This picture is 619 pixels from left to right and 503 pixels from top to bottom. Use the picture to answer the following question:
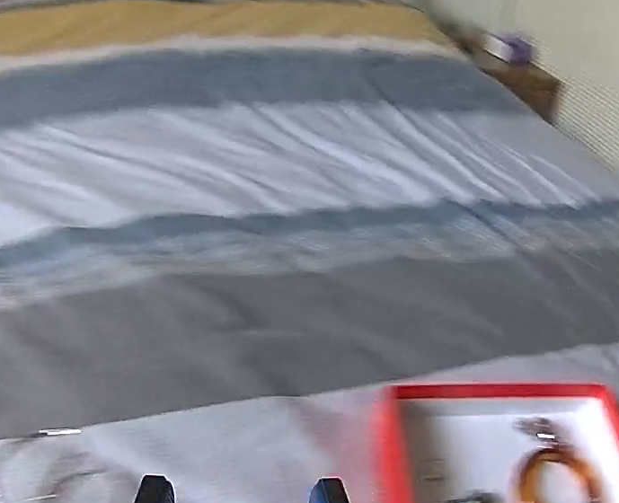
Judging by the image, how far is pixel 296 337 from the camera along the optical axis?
1.537 feet

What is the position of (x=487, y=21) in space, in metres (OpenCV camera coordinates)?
(0.716, -0.933, 2.001)

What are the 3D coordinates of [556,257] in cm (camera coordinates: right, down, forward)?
(30.3, -0.3, 63.4)

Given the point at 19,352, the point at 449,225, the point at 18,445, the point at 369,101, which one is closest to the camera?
the point at 18,445

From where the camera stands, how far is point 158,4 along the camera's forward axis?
1237 mm

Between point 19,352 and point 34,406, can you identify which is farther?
point 19,352

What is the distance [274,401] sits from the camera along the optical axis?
409 mm

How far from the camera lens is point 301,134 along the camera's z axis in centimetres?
81.6

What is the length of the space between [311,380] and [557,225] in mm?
455

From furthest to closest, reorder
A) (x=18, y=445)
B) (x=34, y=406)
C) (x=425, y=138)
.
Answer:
1. (x=425, y=138)
2. (x=34, y=406)
3. (x=18, y=445)

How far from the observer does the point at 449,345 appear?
0.49 m

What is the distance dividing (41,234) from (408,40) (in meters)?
1.09

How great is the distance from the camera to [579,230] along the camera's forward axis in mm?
704

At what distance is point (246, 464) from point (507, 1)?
2.14m

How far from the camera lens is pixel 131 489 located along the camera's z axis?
33.2cm

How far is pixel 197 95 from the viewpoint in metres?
0.91

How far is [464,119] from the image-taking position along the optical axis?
0.99 m

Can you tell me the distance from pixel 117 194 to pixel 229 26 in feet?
2.54

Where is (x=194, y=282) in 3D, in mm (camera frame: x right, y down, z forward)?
(-107, 28, 510)

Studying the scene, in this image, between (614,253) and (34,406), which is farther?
(614,253)

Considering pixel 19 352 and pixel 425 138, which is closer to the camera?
pixel 19 352

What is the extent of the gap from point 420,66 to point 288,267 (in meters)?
0.86

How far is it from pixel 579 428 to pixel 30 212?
2.011 feet
